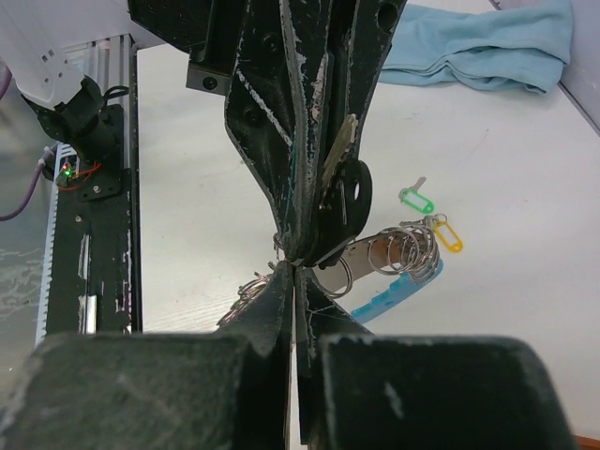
Which way is the green tag at [413, 199], left or right of the gripper jaws?
Answer: Right.
If the hand keeps moving straight where it points, how far until the fingertips are level with the green tag at [413, 199]? [cm]
Answer: 28 centimetres.
